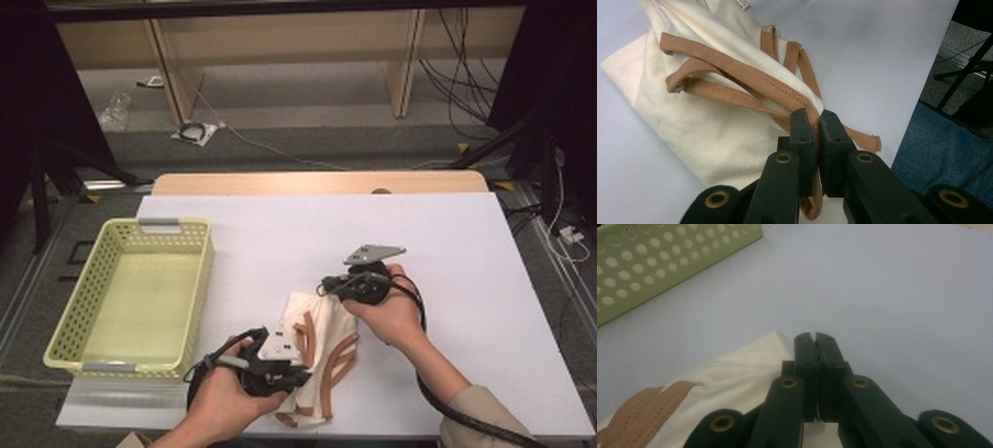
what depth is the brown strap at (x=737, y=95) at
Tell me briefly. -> Depth: 12.2 cm.
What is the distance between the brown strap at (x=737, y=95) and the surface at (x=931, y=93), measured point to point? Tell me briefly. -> About 110.5 cm, straight-line.
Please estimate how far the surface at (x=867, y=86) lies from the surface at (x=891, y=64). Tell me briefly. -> roughly 3.9 cm
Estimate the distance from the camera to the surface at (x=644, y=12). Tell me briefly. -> Roughly 20.3 cm.
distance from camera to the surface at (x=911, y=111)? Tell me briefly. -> Estimated at 18.1 cm.
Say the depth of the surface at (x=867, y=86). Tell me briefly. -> Approximately 18.8 cm.
